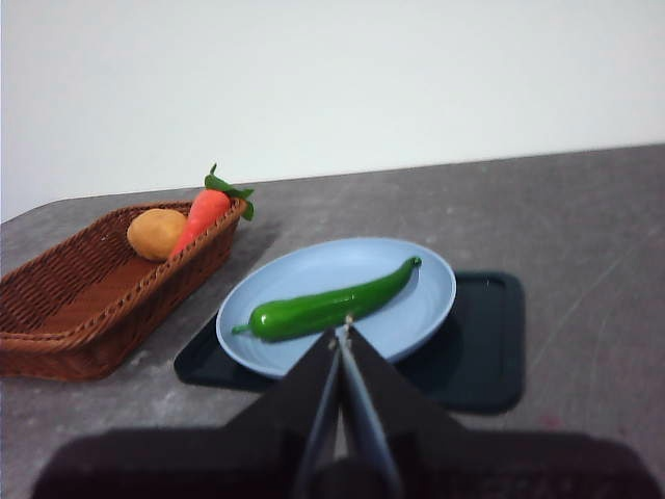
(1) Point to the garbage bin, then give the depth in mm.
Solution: I can't tell, because I don't see any garbage bin.
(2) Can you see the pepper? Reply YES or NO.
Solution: YES
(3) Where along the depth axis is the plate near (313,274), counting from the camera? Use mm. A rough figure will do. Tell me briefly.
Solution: 456 mm from the camera.
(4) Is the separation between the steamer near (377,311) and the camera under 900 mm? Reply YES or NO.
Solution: I can't see the steamer here.
